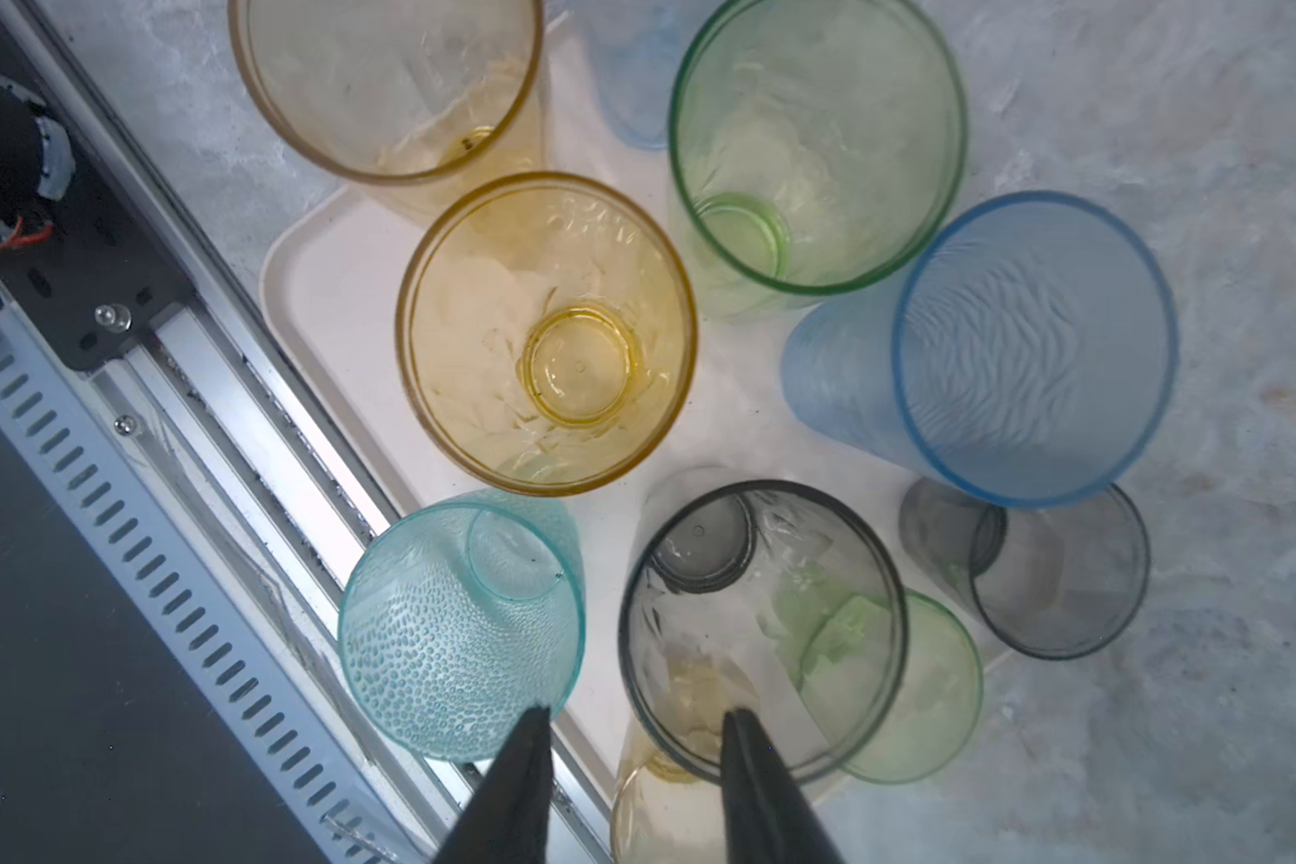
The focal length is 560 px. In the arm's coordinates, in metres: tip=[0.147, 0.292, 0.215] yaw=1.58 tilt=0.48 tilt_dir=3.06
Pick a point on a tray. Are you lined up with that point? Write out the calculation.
Tray: at (334, 264)
Going straight down, the gripper lands at: (638, 619)
Error right in the picture ≈ -0.154 m
Error up in the picture ≈ 0.127 m
Picture right, in the arm's axes = (cos(yaw), sin(yaw)) = (cos(1.58), sin(1.58)) = (-0.009, 1.000)
Picture up, in the arm's axes = (-sin(yaw), cos(yaw)) = (-1.000, -0.009)
Move = error right × picture right + error up × picture up = -0.154 × (-0.009, 1.000) + 0.127 × (-1.000, -0.009) = (-0.126, -0.155) m
New position = tip + move = (0.147, 0.292) + (-0.126, -0.155) = (0.021, 0.137) m
Length of the move = √((-0.126)² + (-0.155)²) = 0.200 m
Lined up (within 0.02 m)? 0.200 ≥ 0.02, so no
